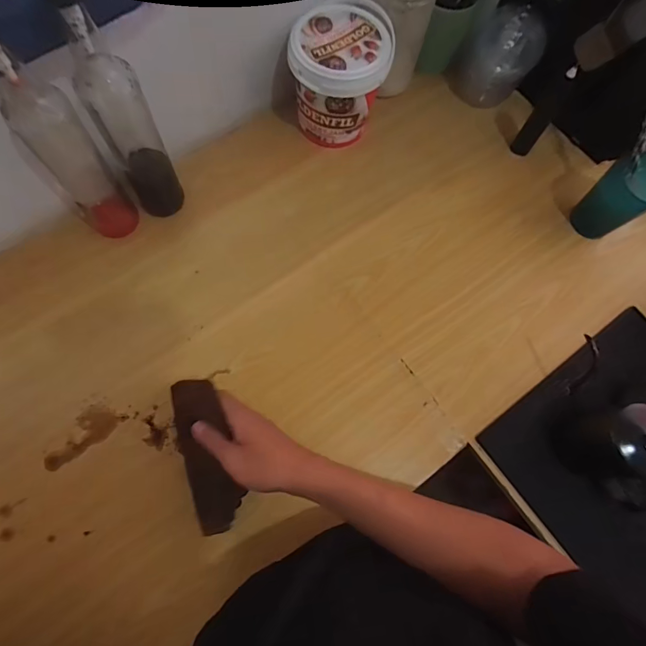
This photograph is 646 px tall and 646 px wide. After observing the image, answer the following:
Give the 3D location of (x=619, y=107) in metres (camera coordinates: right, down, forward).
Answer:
(0.426, -0.310, 0.597)

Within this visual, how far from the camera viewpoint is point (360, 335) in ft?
1.746

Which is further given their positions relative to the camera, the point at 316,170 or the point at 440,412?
the point at 316,170

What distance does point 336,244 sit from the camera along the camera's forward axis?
0.574 meters

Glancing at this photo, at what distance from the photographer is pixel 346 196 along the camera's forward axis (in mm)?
602

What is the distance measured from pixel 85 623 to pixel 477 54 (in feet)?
2.922

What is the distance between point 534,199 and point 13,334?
730 mm

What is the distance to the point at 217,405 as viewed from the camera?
420 mm

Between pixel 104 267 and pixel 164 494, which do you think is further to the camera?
pixel 104 267

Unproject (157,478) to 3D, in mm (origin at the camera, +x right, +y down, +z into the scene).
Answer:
(-191, 180, 465)

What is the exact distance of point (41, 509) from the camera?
1.448 ft

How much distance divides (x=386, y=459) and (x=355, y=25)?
0.549m

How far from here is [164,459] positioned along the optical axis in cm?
47.2

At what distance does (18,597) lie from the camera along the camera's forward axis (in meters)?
0.409

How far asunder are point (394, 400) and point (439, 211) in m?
0.294

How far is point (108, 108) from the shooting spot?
445mm

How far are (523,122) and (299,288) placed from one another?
43.5 centimetres

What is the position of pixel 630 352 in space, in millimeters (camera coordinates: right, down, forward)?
(402, 39, 539)

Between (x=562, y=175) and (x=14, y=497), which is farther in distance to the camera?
(x=562, y=175)

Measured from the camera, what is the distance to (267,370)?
0.514 metres

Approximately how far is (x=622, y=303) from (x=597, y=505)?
0.890 ft

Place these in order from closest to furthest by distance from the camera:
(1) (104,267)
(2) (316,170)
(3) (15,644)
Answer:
1. (3) (15,644)
2. (1) (104,267)
3. (2) (316,170)

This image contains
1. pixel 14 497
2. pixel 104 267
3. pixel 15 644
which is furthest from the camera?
pixel 104 267
